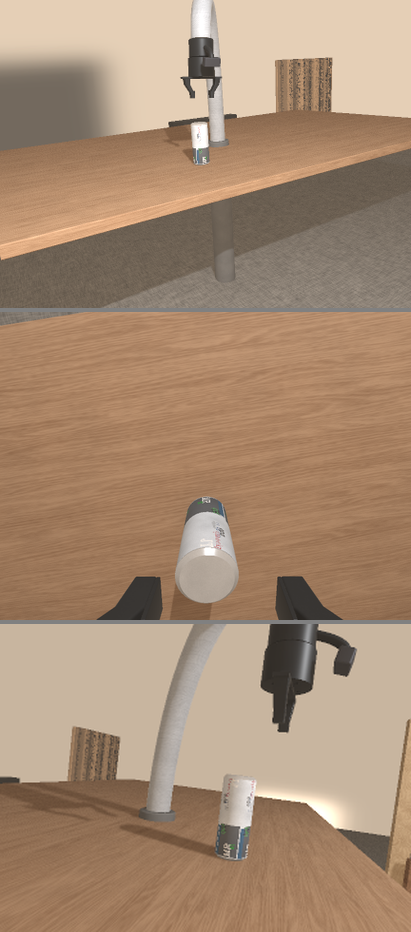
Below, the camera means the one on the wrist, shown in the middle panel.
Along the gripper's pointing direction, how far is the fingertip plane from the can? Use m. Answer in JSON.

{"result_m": 0.081}

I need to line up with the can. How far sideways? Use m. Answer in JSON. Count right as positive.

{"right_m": -0.009}

